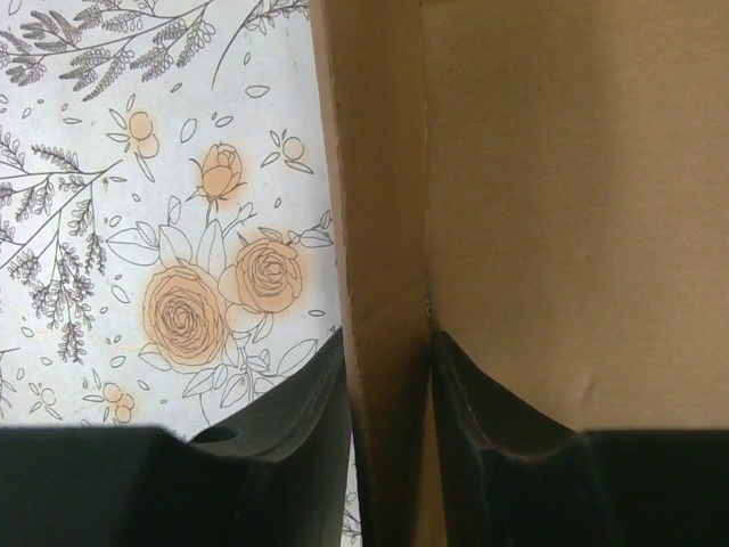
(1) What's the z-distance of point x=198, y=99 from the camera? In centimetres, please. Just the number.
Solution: 17.6
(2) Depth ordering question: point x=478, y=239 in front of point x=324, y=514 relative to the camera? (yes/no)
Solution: no
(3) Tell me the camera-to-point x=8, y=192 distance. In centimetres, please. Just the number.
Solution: 21.6
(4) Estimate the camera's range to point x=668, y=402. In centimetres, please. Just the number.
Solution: 13.0
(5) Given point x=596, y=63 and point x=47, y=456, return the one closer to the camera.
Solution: point x=47, y=456
